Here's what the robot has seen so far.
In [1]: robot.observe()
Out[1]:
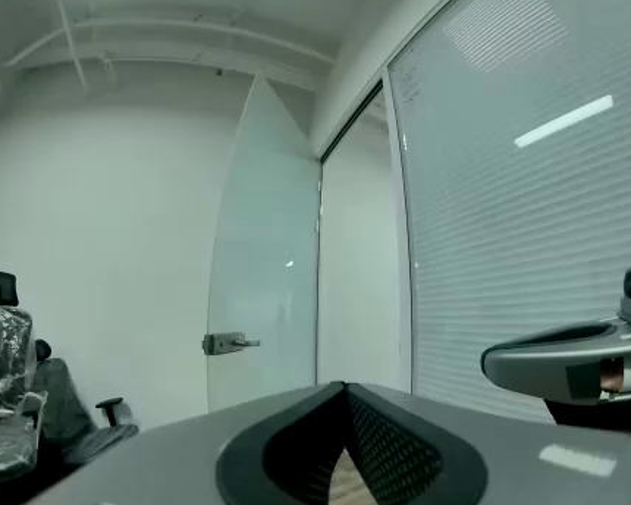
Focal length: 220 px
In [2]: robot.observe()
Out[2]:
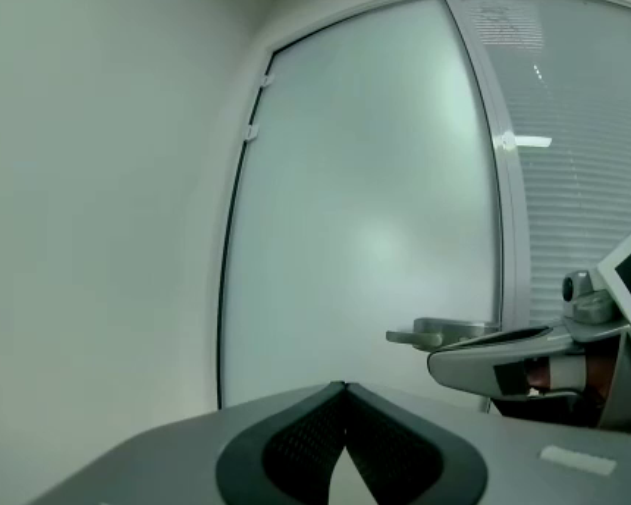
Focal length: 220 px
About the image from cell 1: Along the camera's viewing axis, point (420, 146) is 0.689 m out.
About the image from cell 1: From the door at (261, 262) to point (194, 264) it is 0.762 m.
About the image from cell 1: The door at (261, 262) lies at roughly 0.954 m from the camera.
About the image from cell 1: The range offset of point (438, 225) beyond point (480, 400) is 0.220 m.
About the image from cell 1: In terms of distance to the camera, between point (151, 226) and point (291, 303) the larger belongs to point (151, 226).
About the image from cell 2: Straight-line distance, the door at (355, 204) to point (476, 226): 0.297 m.
